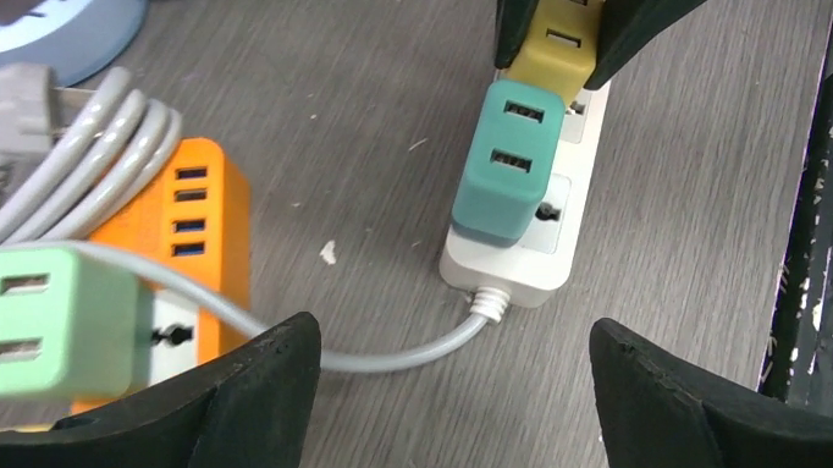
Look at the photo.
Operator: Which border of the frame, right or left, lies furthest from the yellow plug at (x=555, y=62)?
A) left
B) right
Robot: A
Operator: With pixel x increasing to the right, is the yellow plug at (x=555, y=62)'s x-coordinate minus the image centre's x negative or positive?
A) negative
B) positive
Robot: B
